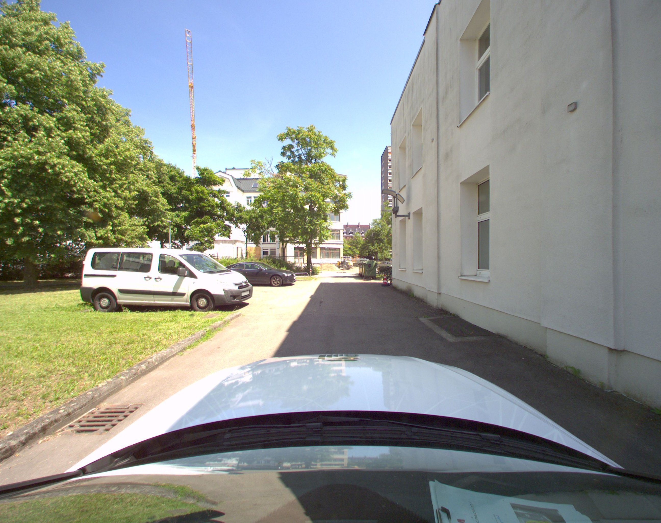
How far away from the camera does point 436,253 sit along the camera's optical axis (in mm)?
7209

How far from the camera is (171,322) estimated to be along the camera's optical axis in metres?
5.52

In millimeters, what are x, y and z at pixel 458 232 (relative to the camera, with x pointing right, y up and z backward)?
(3046, 677, -6100)

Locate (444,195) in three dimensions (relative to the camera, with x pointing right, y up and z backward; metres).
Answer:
(3.05, 1.79, -6.91)

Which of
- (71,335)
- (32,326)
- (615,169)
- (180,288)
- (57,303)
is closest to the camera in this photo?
(615,169)

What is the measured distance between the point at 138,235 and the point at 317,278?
11876mm

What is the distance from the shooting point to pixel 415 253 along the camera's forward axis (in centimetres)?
980

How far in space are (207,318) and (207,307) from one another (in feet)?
4.69

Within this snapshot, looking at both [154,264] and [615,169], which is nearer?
[615,169]

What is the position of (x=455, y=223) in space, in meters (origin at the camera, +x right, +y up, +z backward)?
(3.03, 0.92, -6.21)

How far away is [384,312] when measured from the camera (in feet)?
22.6

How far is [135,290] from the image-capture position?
726 cm

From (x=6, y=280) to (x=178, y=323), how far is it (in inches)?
988

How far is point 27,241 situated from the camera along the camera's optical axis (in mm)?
10265

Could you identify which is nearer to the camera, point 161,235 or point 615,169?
point 615,169

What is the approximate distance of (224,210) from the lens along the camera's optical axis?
77.4 feet

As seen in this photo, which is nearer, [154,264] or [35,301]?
[154,264]

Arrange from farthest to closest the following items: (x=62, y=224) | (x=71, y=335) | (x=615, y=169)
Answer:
1. (x=62, y=224)
2. (x=71, y=335)
3. (x=615, y=169)

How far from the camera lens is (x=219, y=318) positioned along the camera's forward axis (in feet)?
19.3

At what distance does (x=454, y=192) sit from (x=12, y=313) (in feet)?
38.2

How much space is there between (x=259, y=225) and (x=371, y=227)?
47091mm

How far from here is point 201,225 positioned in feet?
69.8

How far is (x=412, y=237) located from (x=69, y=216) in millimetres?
15632
